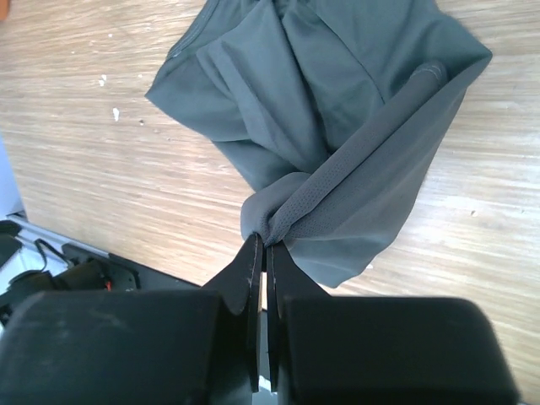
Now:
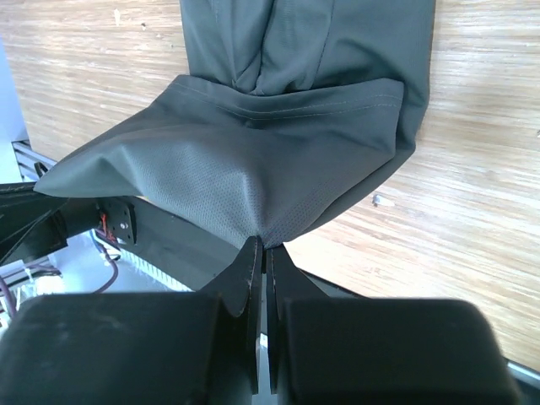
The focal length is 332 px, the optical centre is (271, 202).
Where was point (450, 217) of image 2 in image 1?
[419, 276]
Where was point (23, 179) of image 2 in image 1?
[18, 249]
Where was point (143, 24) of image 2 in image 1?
[140, 120]
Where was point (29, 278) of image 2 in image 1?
hidden
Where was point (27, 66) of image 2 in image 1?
[25, 149]
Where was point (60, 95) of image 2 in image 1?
[59, 175]
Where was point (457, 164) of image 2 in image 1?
[418, 236]
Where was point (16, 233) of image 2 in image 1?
hidden
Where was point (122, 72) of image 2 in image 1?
[122, 158]
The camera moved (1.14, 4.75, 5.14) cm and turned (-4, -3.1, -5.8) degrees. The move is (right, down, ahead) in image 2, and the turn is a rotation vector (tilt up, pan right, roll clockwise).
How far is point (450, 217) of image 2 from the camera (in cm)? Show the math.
Same point in image 1: (419, 276)
Lens distortion: small
Corrected for the turn = (419, 276) rotated by (4, 3.1, 5.8) degrees = (431, 269)
Parallax in y = 269 - 217 = 52 px
Pixels from centre = 269 - 202 = 67 px
Depth = (focal length * move down - pixels from centre * move ahead) / parallax = (332 * 4.75 - 67 * 5.14) / 52 = (1577 - 344.38) / 52 = 1232.62 / 52 = 23.7 cm
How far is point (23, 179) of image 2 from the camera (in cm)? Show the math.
Same point in image 1: (18, 249)
Lens distortion: small
Corrected for the turn = (18, 249) rotated by (4, 3.1, 5.8) degrees = (44, 201)
Parallax in y = 201 - 179 = 22 px
Pixels from centre = 201 - 202 = -1 px
Depth = (focal length * move down - pixels from centre * move ahead) / parallax = (332 * 4.75 - (-1) * 5.14) / 22 = (1577 - (-5.14)) / 22 = 1582.14 / 22 = 71.9 cm
